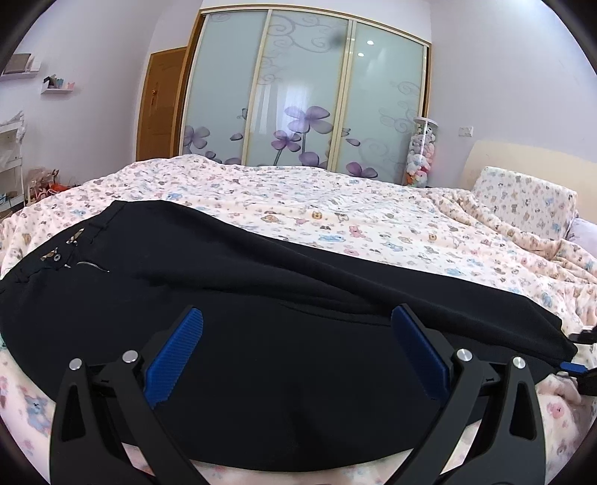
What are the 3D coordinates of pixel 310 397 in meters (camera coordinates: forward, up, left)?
(0.149, -0.118, -0.010)

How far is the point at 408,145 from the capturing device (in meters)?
1.974

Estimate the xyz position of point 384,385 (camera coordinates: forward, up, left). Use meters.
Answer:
(0.162, -0.123, -0.075)

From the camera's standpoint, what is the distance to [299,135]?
77.98 inches

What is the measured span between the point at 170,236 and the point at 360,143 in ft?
6.837

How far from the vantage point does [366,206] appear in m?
0.745

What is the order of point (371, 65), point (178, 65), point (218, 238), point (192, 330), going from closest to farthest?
1. point (192, 330)
2. point (218, 238)
3. point (371, 65)
4. point (178, 65)

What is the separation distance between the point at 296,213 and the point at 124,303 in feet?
1.350

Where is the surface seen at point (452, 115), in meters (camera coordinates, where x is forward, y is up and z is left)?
(1.417, 1.114, -1.342)

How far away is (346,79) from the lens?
1729 millimetres

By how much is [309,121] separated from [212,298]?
209.4cm

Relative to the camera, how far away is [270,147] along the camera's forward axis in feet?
6.648

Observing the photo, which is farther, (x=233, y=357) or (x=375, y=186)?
(x=375, y=186)

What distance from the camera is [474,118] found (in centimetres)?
115.7

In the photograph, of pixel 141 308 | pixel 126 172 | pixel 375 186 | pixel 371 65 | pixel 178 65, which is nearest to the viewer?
pixel 141 308

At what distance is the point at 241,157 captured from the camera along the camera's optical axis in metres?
2.067

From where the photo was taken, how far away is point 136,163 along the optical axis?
70.9 cm

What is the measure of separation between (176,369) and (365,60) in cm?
252.7

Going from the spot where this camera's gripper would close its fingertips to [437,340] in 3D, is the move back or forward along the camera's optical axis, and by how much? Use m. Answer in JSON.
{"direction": "back", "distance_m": 0.056}

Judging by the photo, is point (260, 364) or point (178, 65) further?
point (178, 65)

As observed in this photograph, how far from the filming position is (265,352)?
17.9 cm

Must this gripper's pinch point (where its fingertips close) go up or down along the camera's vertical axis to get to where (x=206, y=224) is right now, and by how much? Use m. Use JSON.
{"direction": "up", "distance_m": 0.068}

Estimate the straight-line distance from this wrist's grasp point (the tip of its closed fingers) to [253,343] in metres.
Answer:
0.085

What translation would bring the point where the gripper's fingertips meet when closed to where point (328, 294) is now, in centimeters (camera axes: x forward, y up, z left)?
(12.3, -2.2, -3.5)

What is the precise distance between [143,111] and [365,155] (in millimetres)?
2968

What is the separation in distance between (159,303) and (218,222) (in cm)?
18.7
